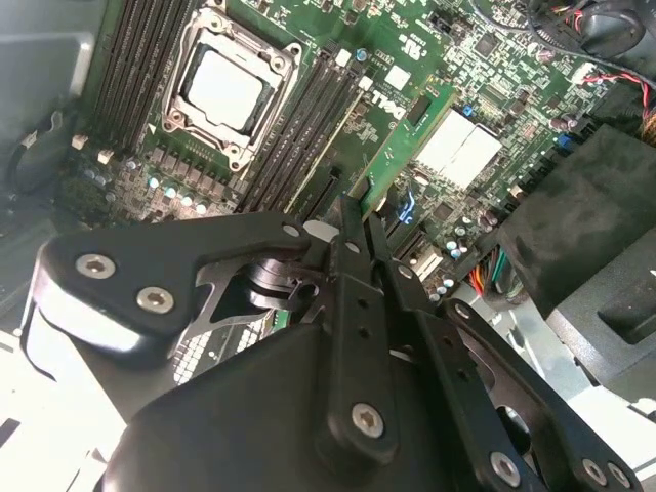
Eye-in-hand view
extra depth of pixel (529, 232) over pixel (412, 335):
16 cm
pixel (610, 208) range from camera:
21 cm
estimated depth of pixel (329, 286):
10 cm
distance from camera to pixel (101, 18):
27 cm
